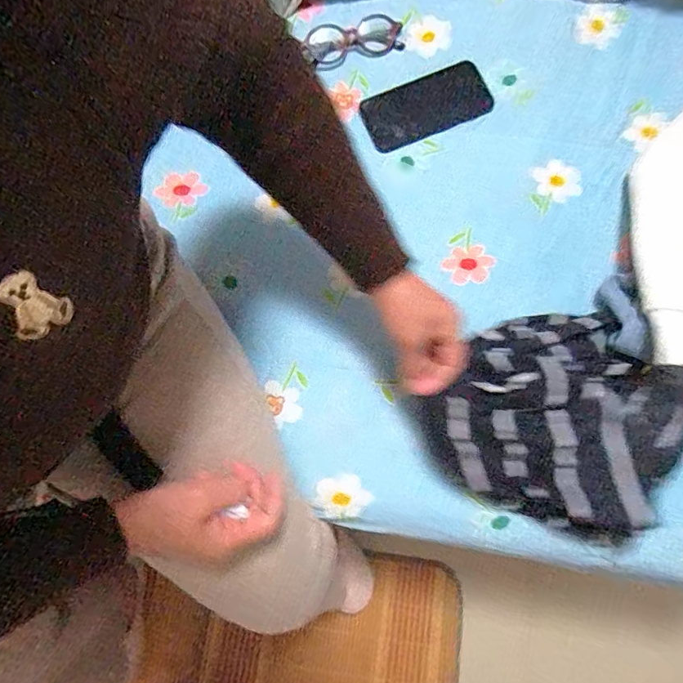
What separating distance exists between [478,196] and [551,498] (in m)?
0.365

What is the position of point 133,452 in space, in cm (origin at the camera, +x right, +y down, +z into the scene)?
(-17.5, 9.3, 39.1)

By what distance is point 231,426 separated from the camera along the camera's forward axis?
1.422 ft

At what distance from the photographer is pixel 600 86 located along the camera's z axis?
0.620 meters

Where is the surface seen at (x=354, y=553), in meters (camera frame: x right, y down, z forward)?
(0.026, 0.425, 0.923)

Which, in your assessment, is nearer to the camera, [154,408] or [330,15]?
[154,408]

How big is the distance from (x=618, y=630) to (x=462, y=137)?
3.446 feet

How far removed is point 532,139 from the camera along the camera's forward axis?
2.006ft

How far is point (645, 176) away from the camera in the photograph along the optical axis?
0.571m

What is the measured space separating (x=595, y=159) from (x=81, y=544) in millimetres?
690

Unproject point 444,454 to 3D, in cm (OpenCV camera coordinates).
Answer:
(11.0, 12.0, 49.1)

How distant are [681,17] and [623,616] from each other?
3.594ft

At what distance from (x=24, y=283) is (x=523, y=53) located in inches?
26.75

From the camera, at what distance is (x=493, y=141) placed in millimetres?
616

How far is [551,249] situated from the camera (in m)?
0.566

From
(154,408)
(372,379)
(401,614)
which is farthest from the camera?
(401,614)

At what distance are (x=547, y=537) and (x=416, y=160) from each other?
0.472 m

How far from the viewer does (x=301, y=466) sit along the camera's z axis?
1.625 ft

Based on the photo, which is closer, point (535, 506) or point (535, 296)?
point (535, 506)

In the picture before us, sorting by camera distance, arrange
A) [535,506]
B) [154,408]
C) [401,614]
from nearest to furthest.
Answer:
[154,408]
[535,506]
[401,614]

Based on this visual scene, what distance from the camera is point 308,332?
54.6 cm

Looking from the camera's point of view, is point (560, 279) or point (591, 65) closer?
point (560, 279)

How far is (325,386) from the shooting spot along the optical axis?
20.42 inches
